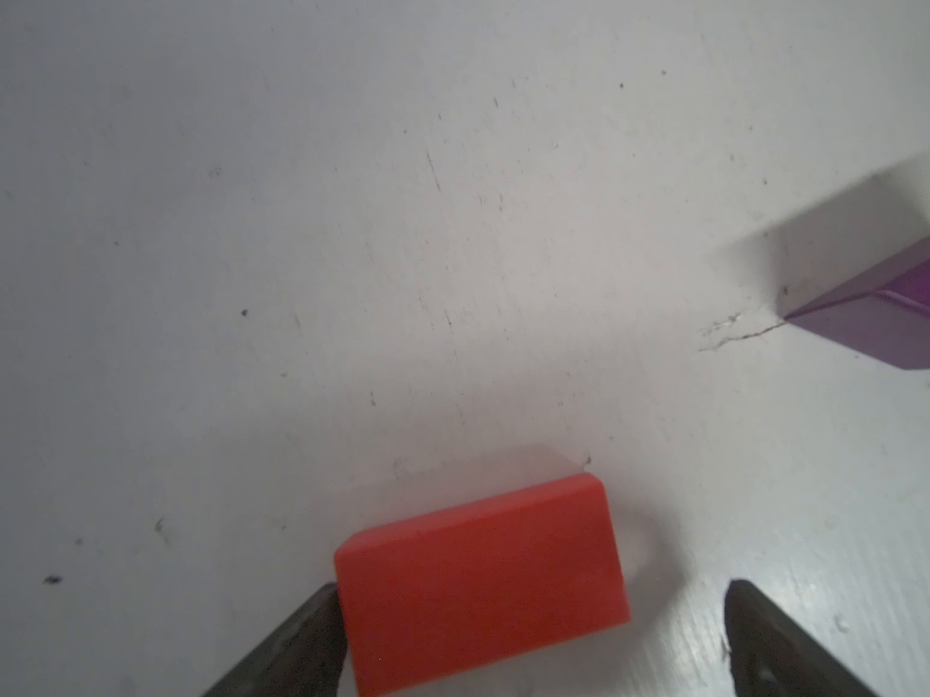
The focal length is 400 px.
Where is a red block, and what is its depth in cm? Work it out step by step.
Pixel: (467, 585)
Edges: (344, 620), (615, 548)
Apparent size = √((615 - 344)² + (620 - 548)²) = 280 px
Physical size ≈ 6.0 cm
Distance from the camera = focal length × physical size / apparent size = 400 × 6.0 / 280 = 8.6 cm
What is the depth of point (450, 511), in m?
0.10
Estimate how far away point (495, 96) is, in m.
0.11
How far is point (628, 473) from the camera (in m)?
0.10
